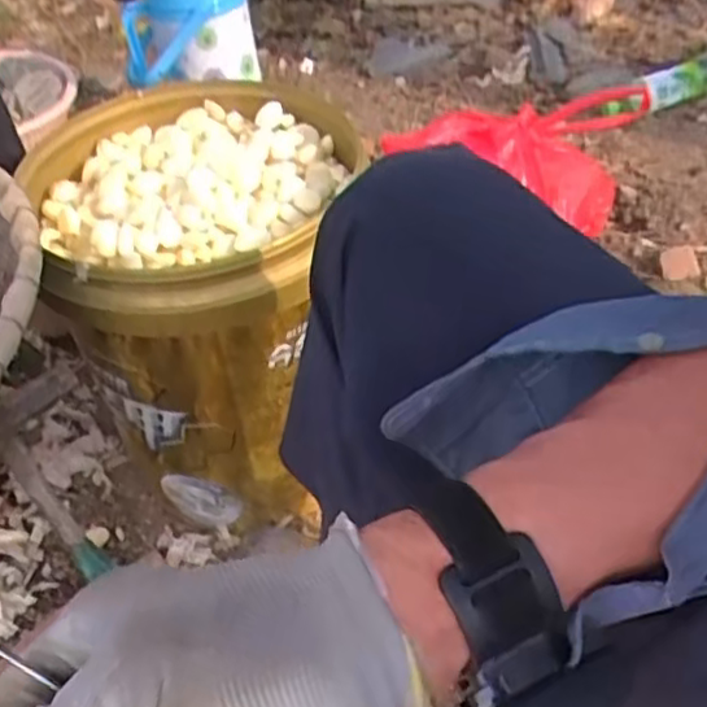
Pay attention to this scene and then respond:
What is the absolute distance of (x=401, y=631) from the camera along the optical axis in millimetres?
261

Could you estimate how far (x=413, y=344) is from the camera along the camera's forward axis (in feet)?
1.33

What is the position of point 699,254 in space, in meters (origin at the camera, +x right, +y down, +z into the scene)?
(0.490, -0.139, 1.155)

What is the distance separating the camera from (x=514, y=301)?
15.72 inches

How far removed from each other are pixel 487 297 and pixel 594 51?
6.210 ft

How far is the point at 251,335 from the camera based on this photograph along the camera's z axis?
68.4 centimetres

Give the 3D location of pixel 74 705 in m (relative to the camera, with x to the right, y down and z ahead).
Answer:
(-0.083, 0.105, 0.241)

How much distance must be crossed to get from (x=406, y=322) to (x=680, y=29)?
7.134ft

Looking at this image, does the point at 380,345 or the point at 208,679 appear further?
the point at 380,345

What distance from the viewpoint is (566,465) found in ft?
0.94

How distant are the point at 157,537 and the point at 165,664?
0.69 m

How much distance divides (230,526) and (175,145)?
15.62 inches

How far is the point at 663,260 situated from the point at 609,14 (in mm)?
1524

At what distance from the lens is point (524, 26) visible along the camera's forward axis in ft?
7.22

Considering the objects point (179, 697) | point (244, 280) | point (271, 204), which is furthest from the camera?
point (271, 204)

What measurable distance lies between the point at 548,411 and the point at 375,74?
1.74 m

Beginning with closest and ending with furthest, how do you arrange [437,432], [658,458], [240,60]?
[658,458], [437,432], [240,60]

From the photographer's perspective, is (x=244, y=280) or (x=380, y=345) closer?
(x=380, y=345)

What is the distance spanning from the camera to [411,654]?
26.4cm

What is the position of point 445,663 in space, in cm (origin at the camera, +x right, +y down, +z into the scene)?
(3.1, 10.3, 27.0)

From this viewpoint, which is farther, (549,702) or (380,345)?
(380,345)

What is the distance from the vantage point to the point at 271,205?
2.315ft

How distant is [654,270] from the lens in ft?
3.73
